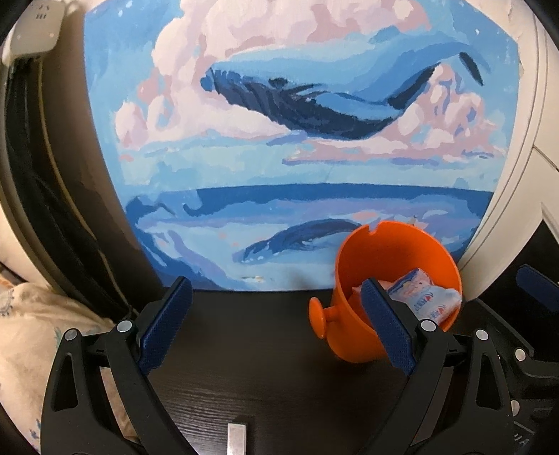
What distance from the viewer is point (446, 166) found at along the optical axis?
0.581ft

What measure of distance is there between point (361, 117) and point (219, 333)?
0.963 ft

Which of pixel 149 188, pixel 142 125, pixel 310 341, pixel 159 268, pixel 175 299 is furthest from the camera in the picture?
pixel 159 268

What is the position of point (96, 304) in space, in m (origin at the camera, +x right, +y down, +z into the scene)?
(-0.278, 0.120, 0.233)

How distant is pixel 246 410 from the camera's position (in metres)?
0.188

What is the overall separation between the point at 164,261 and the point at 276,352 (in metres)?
0.189

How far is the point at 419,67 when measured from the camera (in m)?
0.120

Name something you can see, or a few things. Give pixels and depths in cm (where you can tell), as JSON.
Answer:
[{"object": "white power strip", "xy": [35, 26]}, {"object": "whale painting", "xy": [278, 137], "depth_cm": 16.9}, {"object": "dark wooden table", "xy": [261, 369], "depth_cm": 22.7}, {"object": "crumpled blue-and-white tissue packet", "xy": [432, 298], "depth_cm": 13.9}, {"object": "orange bucket", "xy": [353, 337], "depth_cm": 15.6}]

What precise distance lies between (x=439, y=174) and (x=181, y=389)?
0.393 m

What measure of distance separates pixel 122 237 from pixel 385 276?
407 mm

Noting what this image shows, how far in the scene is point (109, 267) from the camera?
0.883 feet

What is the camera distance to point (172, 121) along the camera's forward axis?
0.510 feet

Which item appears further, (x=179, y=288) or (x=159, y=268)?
(x=159, y=268)

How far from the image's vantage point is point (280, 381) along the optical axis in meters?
0.215

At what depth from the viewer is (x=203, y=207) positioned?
0.212 metres

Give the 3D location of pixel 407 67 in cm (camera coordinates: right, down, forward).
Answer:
(10.7, -13.2, 12.2)

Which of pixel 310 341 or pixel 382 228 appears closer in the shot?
pixel 382 228

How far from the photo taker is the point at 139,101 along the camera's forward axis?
0.457 feet
